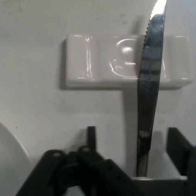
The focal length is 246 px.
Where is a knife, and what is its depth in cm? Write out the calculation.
Position in the image: (148, 77)
Edges: (137, 93), (157, 95)
Span in the image = √((157 - 137)² + (95 - 93)²) = 20 px
Actual span ≈ 1.5 cm
Depth = focal length · actual span / span in the image = 246 · 1.5 / 20 = 18.4 cm
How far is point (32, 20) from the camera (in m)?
0.204
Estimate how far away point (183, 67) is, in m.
0.190
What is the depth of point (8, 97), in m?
0.194
